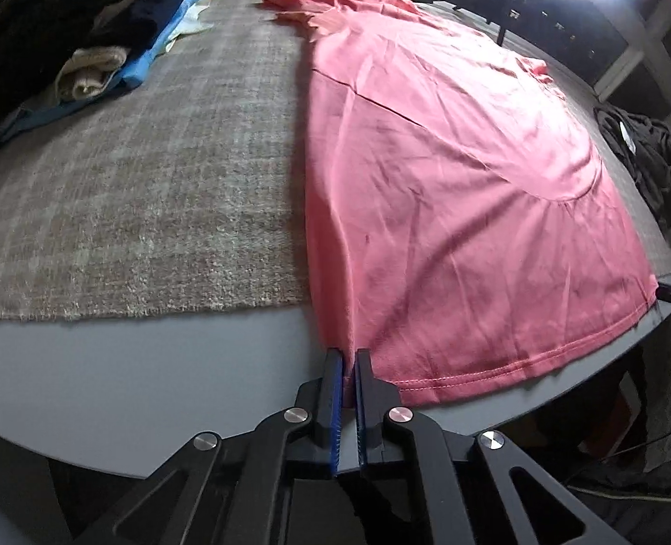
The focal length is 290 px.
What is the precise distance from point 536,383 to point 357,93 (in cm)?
25.8

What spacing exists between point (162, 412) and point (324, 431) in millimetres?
104

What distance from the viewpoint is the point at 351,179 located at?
178 millimetres

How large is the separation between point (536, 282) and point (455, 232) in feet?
0.245

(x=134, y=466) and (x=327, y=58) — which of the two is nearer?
(x=134, y=466)

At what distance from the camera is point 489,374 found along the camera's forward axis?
14.6 cm

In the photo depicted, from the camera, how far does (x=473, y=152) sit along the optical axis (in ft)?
0.684

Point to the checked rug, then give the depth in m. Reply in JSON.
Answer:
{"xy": [153, 157], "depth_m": 0.174}

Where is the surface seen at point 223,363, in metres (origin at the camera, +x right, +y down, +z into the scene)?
(-0.057, 0.045, 0.135)

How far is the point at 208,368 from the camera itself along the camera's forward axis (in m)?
0.133

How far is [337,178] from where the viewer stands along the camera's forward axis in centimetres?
17.6

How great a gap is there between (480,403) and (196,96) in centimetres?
31.2

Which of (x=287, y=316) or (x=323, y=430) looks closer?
(x=323, y=430)

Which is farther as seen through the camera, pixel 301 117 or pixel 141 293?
pixel 301 117

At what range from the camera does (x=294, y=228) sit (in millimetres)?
166

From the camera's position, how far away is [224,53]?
0.232 meters

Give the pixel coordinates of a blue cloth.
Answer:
(130, 47)

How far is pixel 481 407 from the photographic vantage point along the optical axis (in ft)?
0.459

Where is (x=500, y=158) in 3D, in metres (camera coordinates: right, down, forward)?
(0.145, -0.102, 0.216)

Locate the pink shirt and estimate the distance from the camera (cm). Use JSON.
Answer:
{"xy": [449, 185], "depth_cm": 18.8}

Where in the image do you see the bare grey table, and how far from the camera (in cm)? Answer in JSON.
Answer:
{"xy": [139, 376], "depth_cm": 12.4}
